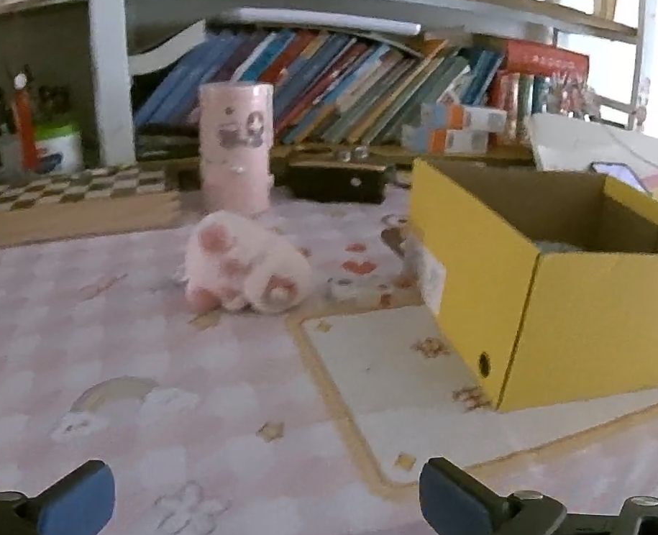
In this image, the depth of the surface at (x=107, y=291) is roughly 47cm.
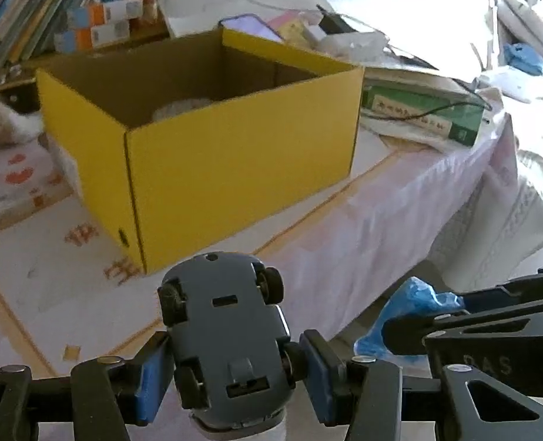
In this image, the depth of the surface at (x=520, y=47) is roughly 244cm.
